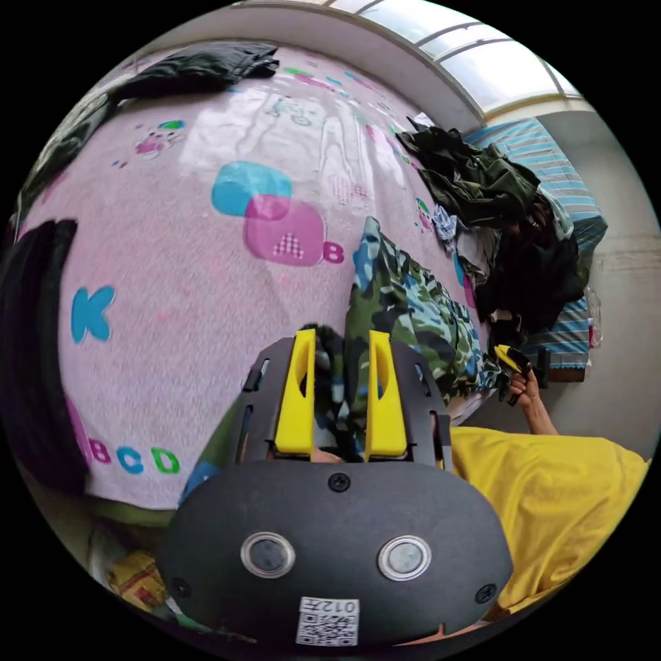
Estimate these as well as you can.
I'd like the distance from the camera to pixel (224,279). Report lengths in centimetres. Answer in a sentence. Pixel (224,279) sits about 21.0cm away.
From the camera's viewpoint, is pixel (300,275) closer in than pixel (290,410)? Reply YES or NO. NO
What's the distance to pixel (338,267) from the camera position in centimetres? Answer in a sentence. It's roughly 29.1cm from the lens.
